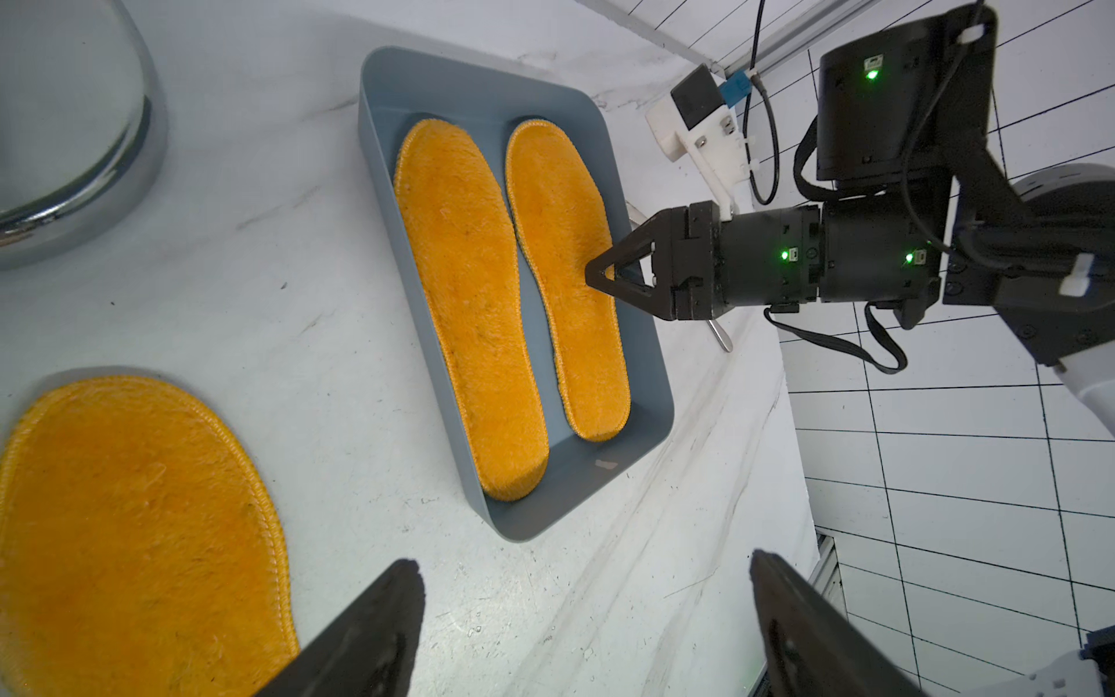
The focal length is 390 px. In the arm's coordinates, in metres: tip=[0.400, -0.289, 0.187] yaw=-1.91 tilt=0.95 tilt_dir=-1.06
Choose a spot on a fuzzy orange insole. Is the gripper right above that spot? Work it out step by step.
Fuzzy orange insole: pixel (447, 190)
Going straight down, the gripper lands at: (370, 492)
Offset right in the image ≈ 0.023 m
Offset up in the image ≈ 0.169 m
Image right, in the arm's axes = (cos(yaw), sin(yaw)) = (cos(-1.91), sin(-1.91)) = (-0.333, -0.943)
Image up, in the arm's axes = (-sin(yaw), cos(yaw)) = (0.943, -0.333)
Move = offset right × image right + offset up × image up = 0.023 × (-0.333, -0.943) + 0.169 × (0.943, -0.333) = (0.152, -0.078) m
Target = tip + move = (0.400, -0.289) + (0.152, -0.078) = (0.552, -0.367) m
Length of the move = √(0.152² + (-0.078)²) = 0.171 m
Lined up (within 0.02 m)? 0.171 ≥ 0.02, so no
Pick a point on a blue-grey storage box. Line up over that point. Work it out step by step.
Blue-grey storage box: pixel (416, 85)
Going straight down, the gripper lands at: (370, 492)
Offset right in the image ≈ -0.003 m
Offset up in the image ≈ 0.218 m
Image right, in the arm's axes = (cos(yaw), sin(yaw)) = (cos(-1.91), sin(-1.91)) = (-0.333, -0.943)
Image up, in the arm's axes = (-sin(yaw), cos(yaw)) = (0.943, -0.333)
Move = offset right × image right + offset up × image up = -0.003 × (-0.333, -0.943) + 0.218 × (0.943, -0.333) = (0.207, -0.070) m
Target = tip + move = (0.400, -0.289) + (0.207, -0.070) = (0.607, -0.359) m
Length of the move = √(0.207² + (-0.070)²) = 0.219 m
Lined up already (within 0.02 m)? 0.219 ≥ 0.02, so no
